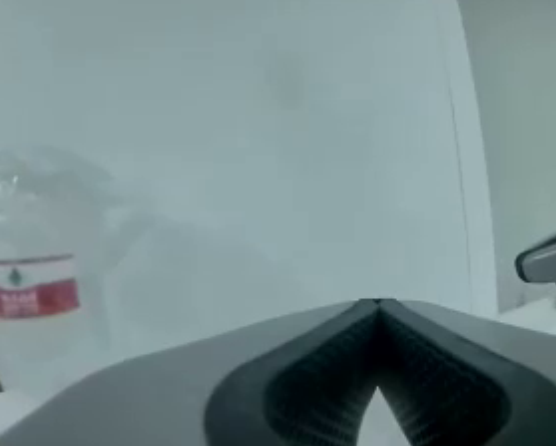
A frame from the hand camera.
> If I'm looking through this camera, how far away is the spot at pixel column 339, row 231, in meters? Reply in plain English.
Along the camera's viewing axis, the spot at pixel column 339, row 231 is 0.805 meters out.
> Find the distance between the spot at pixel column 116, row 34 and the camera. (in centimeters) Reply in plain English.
The z-distance from the camera to the spot at pixel column 116, row 34 is 84.4 centimeters.
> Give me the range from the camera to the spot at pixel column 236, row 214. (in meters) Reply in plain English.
The distance between the lens and the spot at pixel column 236, row 214 is 0.829 meters.
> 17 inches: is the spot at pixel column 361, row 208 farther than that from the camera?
Yes.
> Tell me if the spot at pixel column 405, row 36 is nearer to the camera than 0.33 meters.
No.
